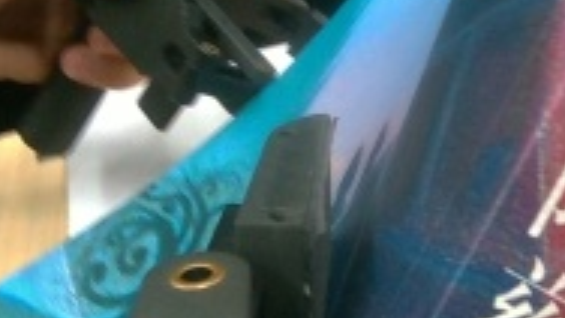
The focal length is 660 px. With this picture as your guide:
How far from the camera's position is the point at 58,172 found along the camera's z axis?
1.188ft

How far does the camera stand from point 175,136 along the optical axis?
0.342 m

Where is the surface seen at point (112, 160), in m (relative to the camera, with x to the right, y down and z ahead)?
(-0.082, 0.000, 0.332)

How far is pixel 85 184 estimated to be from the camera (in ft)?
1.053

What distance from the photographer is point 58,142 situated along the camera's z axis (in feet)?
0.964

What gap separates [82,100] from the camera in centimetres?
28.3

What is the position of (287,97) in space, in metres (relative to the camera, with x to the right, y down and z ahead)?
(0.002, -0.020, 0.208)

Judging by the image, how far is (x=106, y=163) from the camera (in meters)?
0.331

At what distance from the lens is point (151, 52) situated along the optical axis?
22.7 centimetres

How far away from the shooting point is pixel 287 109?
0.672 feet

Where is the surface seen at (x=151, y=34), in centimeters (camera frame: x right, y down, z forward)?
(-4.3, -4.2, 22.5)

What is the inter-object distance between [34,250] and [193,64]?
0.148 metres

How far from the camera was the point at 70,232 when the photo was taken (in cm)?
29.7
